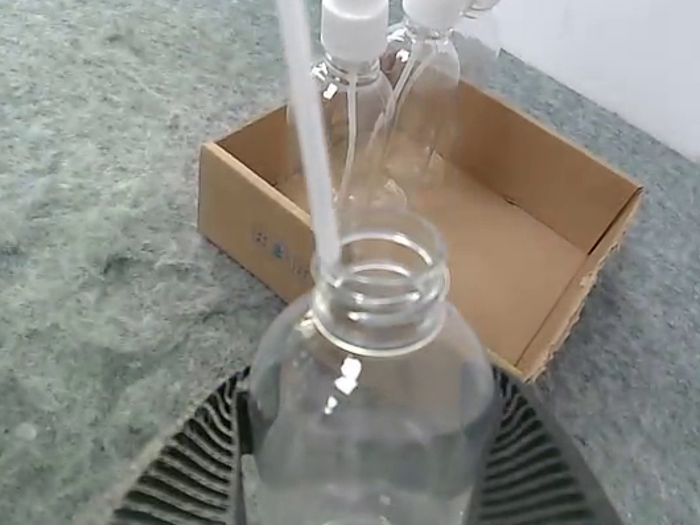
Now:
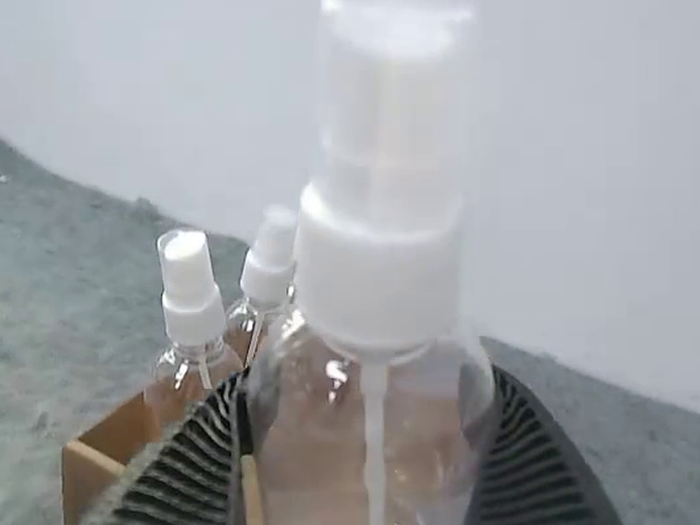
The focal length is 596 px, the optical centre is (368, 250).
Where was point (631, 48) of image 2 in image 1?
out of view
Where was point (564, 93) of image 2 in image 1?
out of view
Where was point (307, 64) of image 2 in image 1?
out of view
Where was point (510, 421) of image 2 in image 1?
on the gripper
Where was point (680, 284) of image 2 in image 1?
out of view
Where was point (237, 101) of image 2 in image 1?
out of view
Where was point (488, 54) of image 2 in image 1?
out of view
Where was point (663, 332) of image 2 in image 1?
out of view
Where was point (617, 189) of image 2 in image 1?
out of view
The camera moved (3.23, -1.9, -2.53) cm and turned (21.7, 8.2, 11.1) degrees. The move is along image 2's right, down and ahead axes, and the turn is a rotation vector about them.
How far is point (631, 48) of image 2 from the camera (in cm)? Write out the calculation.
Match in image 1: out of view, so can't triangulate
Depth ≈ 45.2 cm
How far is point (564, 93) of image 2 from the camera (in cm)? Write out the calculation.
Match in image 1: out of view, so can't triangulate
Depth ≈ 48.4 cm
